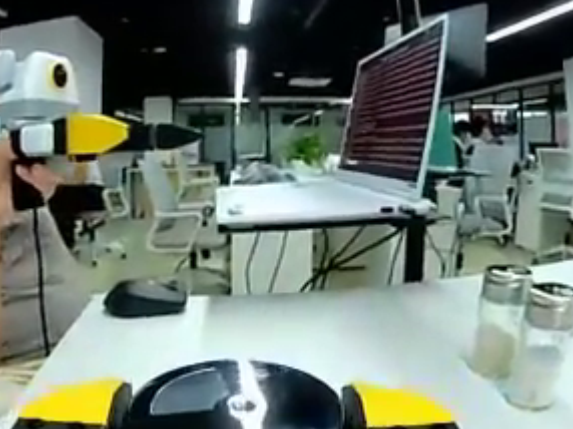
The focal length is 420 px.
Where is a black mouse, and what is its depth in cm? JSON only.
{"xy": [137, 297], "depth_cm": 46.5}
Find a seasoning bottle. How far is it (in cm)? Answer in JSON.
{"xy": [551, 317], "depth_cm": 22.1}
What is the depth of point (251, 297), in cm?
52.9
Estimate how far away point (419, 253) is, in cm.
66.1
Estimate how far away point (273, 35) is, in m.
5.117
